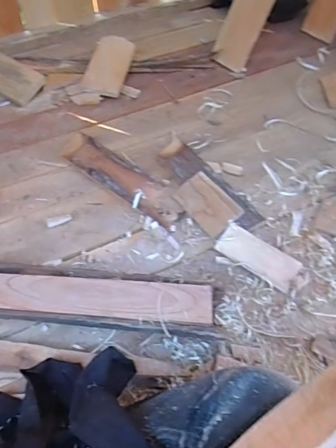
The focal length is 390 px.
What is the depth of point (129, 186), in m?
0.788
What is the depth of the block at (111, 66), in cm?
97.4
